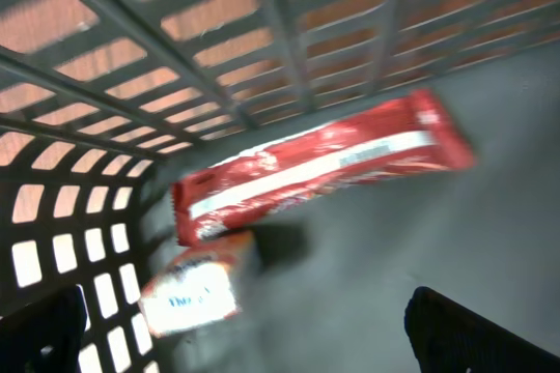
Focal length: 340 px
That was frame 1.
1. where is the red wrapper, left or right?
right
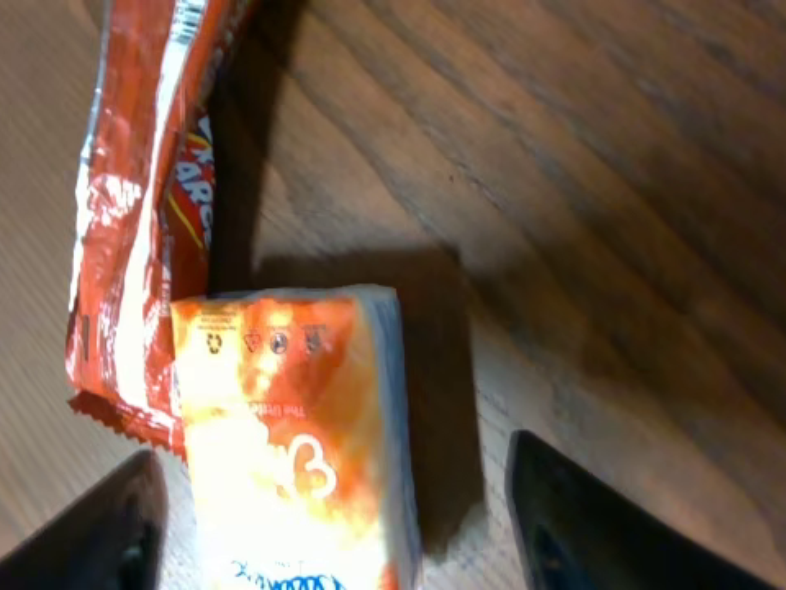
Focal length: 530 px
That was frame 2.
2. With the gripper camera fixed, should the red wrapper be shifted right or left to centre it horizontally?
right
